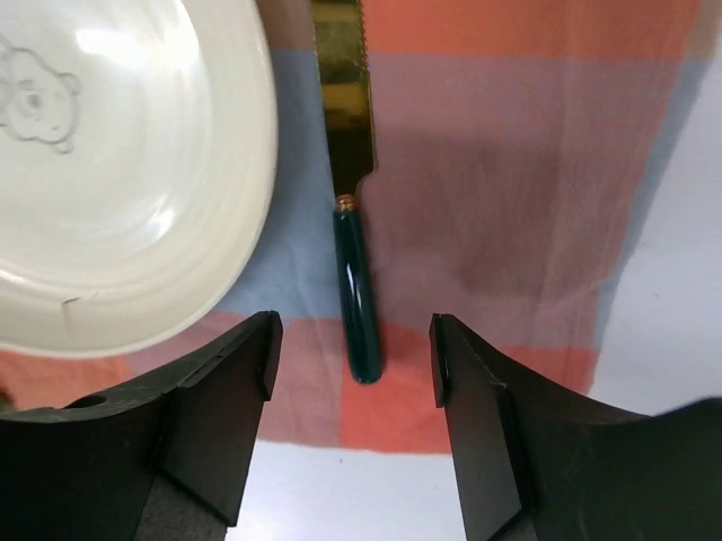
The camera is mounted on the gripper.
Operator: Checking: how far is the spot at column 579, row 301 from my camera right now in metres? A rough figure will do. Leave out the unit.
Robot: 0.17
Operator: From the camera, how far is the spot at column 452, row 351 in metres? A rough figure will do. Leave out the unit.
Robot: 0.12
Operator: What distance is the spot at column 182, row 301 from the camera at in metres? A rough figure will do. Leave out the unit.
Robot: 0.17
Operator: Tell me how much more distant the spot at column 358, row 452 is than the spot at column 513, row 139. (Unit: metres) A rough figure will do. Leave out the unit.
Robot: 0.08
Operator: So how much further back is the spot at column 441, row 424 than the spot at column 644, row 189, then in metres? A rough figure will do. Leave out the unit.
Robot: 0.05
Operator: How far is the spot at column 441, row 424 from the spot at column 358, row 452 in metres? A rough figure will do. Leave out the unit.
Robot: 0.05
